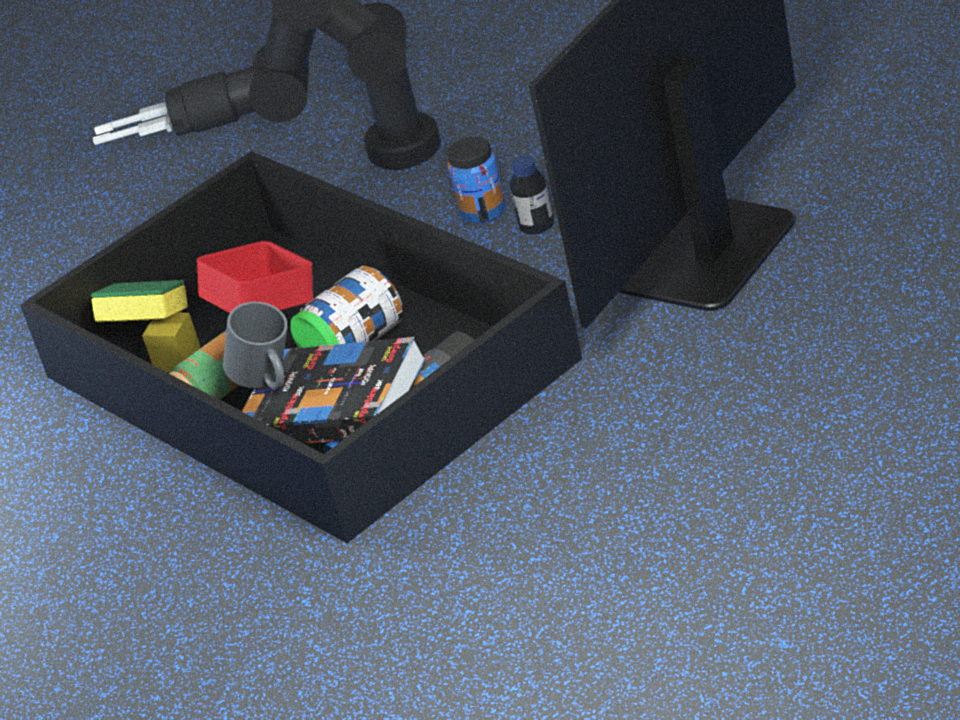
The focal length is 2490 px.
Check which of the bottle at <530, 197> and the point at <595, 683> is farther from the camera. Answer in a sentence.
Answer:
Between the bottle at <530, 197> and the point at <595, 683>, the object deeper in the scene is the bottle at <530, 197>.
Estimate depth: the tray at <255, 277>. [cm] Answer in a sentence.
Answer:
From the viewpoint of this photo, the tray at <255, 277> is 319 centimeters away.
From this vantage point, how far off is the jar at <475, 180> in cm? Answer in a sentence.
Answer:
The estimated depth of the jar at <475, 180> from the camera is 329 centimeters.
How far does the point at <345, 520> lie from the point of view of this shot in cm? Answer in a sentence.
Answer:
The camera depth at the point at <345, 520> is 285 centimeters.
I want to know how far the point at <483, 261> is from the tray at <255, 277>. [cm] Answer in a sentence.
Answer:
The 3D distance between the point at <483, 261> and the tray at <255, 277> comes to 32 centimeters.
Estimate the true distance between the bottle at <530, 197> and the jar at <475, 180>. [cm] Answer in a sentence.
Answer:
Taking depth into account, the bottle at <530, 197> and the jar at <475, 180> are 8 centimeters apart.
please estimate depth for the point at <466, 157>
[cm] Answer in a sentence.
Answer:
The distance between the lens and the point at <466, 157> is 328 centimeters.
depth of the point at <146, 400>
[cm] Answer in a sentence.
Answer:
The range from the camera to the point at <146, 400> is 306 centimeters.
